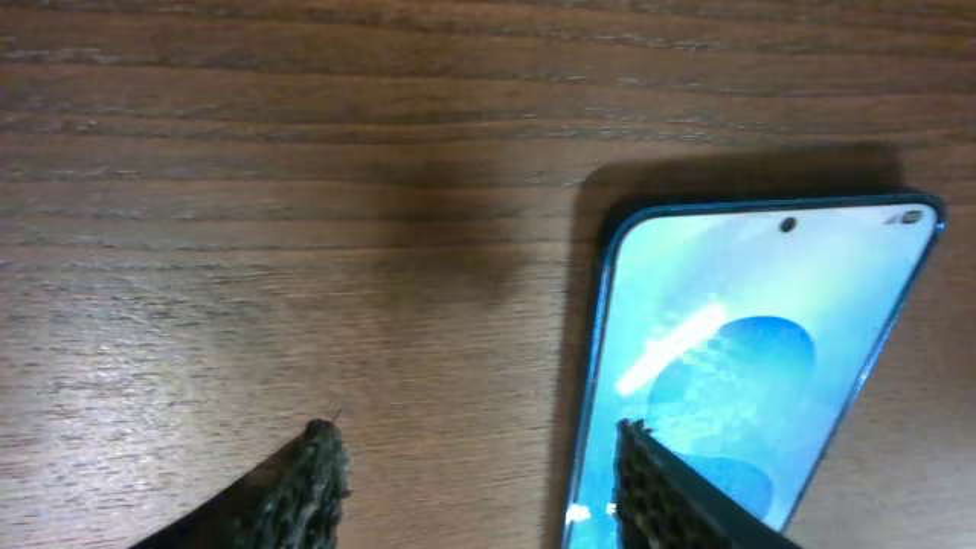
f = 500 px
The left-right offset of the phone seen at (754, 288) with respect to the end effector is 0.060 metres right.
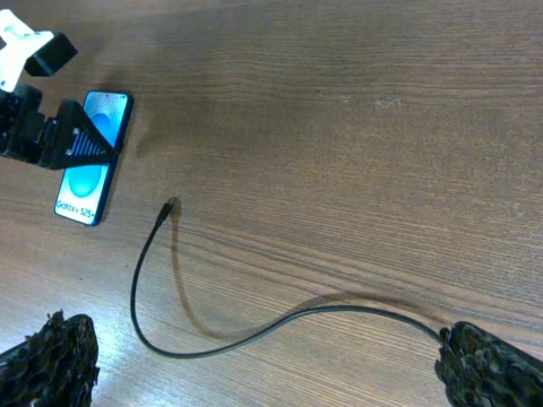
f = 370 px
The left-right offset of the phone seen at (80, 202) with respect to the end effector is 0.230 metres left.
